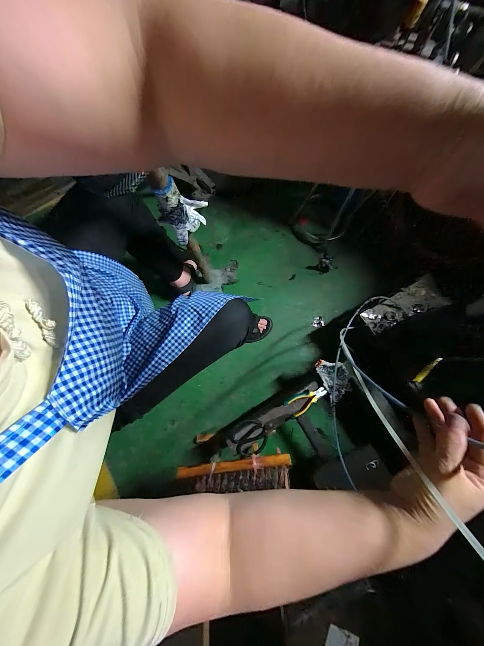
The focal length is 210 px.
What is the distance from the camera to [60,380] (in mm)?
205

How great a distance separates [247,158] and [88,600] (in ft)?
1.153

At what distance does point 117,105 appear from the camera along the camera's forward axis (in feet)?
0.501

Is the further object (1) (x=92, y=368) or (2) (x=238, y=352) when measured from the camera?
(2) (x=238, y=352)

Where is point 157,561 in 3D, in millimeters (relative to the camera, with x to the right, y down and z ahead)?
(-71, 199, 179)

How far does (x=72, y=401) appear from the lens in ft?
0.671

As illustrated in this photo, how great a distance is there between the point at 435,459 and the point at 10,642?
35.7 cm

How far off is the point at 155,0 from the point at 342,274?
3.389 feet

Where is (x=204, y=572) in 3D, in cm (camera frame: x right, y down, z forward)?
(-3.6, 24.2, 20.8)

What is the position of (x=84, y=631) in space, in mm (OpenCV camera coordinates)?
(-103, 200, 139)

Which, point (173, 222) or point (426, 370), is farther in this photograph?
point (426, 370)

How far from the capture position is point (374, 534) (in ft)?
0.730

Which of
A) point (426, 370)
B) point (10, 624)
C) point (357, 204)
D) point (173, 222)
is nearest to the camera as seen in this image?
point (10, 624)

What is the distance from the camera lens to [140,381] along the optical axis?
42.0cm

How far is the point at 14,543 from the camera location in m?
0.137

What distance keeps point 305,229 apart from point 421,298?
0.582 m

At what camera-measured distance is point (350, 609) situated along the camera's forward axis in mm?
506

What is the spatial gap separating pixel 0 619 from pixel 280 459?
1.944ft

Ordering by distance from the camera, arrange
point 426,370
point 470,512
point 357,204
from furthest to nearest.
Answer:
point 357,204, point 426,370, point 470,512

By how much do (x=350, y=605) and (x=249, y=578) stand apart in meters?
0.568

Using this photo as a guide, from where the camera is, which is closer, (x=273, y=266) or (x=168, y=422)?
(x=168, y=422)

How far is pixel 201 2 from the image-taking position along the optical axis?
0.131 m

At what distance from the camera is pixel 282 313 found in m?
1.003
